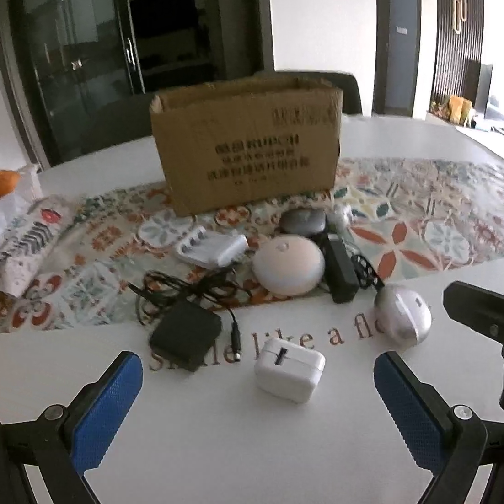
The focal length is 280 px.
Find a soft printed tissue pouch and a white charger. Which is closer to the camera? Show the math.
Soft printed tissue pouch: pixel (56, 213), depth ≈ 35.2 cm
White charger: pixel (287, 370), depth ≈ 17.6 cm
Compare the depths: 17.6 < 35.2
Closer: white charger
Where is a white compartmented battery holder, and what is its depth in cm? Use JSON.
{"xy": [206, 249], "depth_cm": 30.8}
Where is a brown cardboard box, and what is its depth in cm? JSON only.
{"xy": [239, 141], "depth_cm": 29.6}
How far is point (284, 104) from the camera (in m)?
0.28
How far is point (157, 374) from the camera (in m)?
0.22
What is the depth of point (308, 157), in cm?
34.0
